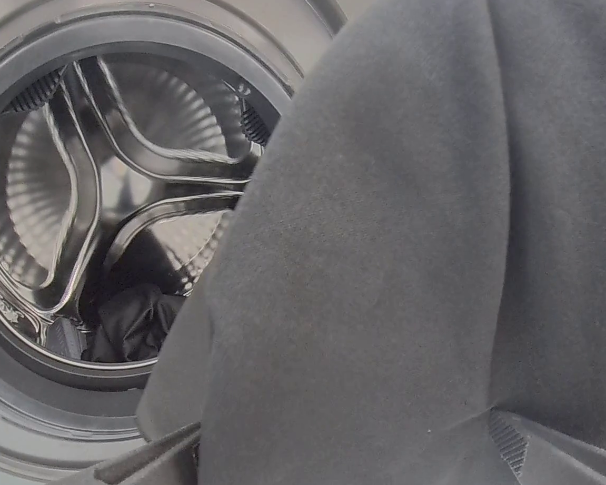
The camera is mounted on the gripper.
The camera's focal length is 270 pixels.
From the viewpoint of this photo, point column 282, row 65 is 7 inches away.
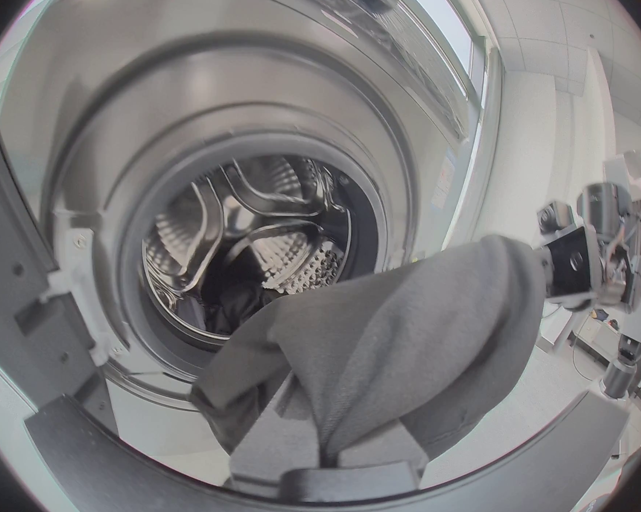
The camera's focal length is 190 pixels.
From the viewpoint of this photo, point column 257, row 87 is 4 inches away.
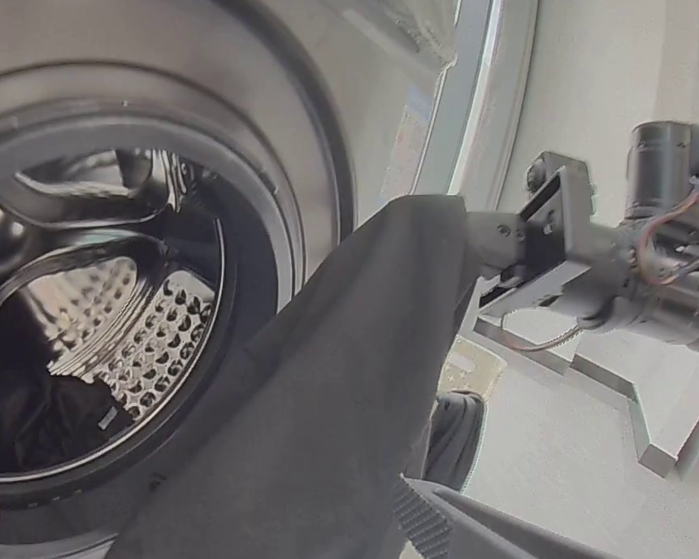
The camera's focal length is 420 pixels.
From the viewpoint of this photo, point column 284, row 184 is 11 inches away.
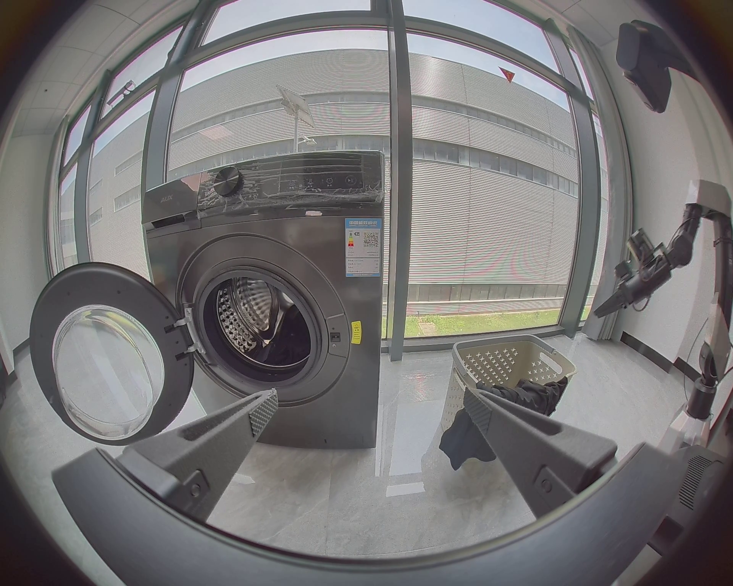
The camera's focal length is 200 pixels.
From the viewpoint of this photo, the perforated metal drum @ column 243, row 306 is 24 inches away.
